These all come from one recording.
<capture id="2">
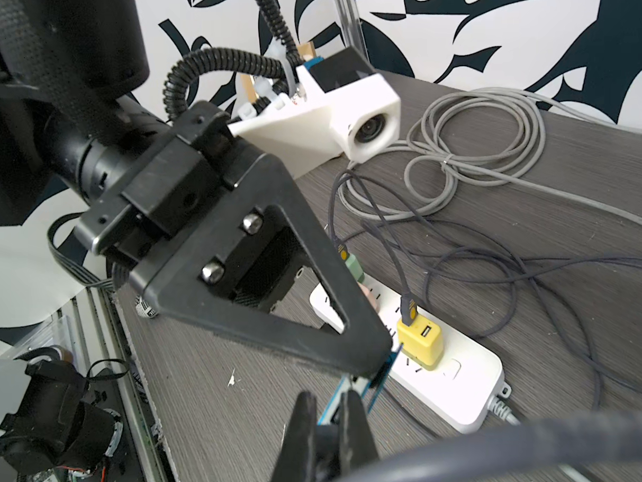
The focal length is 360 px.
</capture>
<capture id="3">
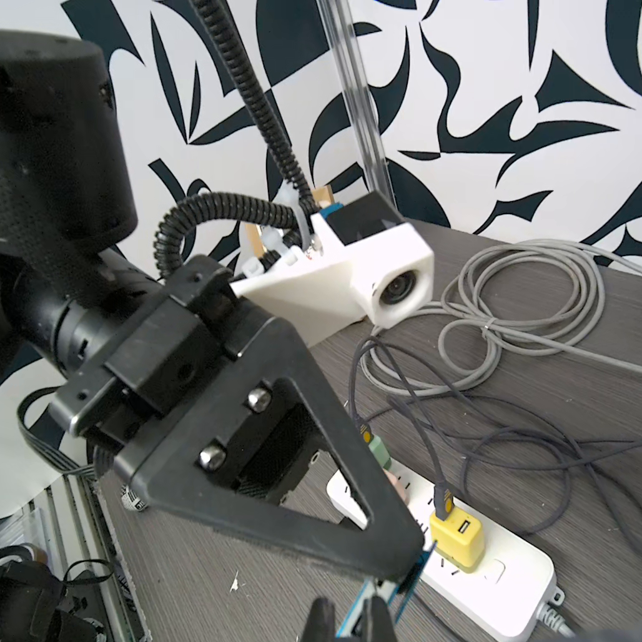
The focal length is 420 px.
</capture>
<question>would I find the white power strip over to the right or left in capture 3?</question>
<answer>right</answer>
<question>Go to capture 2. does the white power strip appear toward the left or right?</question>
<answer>right</answer>
